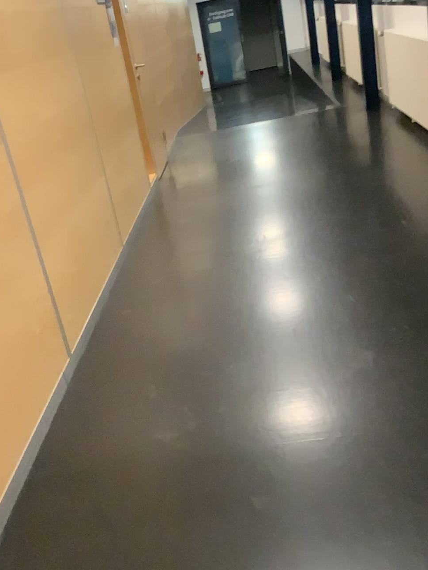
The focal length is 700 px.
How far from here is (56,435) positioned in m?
2.70

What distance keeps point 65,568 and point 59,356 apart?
1.22 metres

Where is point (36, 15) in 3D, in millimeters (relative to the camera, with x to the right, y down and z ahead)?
(-882, -1335, 3519)

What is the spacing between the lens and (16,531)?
2199 millimetres

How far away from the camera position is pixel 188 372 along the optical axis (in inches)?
117

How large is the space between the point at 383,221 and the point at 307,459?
7.86ft

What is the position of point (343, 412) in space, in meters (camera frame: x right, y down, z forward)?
(0.46, 0.46, 2.49)

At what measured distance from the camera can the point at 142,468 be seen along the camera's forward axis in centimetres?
240

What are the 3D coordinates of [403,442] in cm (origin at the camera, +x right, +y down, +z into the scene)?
(62, 51, 227)

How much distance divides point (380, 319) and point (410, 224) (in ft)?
4.21

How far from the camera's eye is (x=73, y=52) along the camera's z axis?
421cm

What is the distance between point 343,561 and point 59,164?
7.92 ft

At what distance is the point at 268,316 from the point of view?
3371 mm

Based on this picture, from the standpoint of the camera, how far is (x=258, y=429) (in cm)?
249

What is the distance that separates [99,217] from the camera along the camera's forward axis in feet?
13.7

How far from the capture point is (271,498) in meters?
2.13

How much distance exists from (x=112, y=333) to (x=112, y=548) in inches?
62.5
